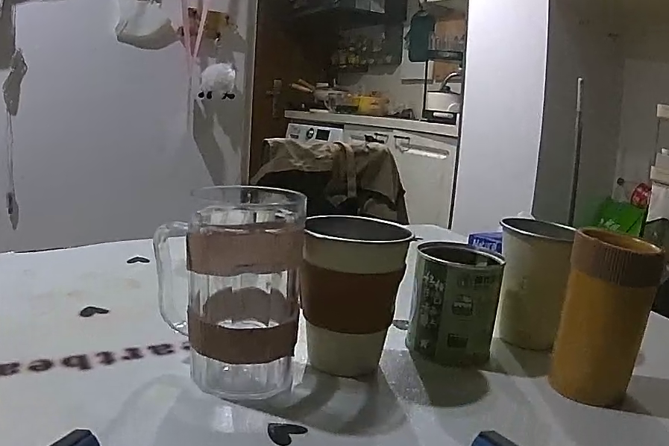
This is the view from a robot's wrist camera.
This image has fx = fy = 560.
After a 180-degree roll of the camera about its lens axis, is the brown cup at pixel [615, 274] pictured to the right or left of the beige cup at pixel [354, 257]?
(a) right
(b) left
(b)
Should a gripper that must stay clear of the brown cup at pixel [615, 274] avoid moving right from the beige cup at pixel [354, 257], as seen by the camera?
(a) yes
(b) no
(a)
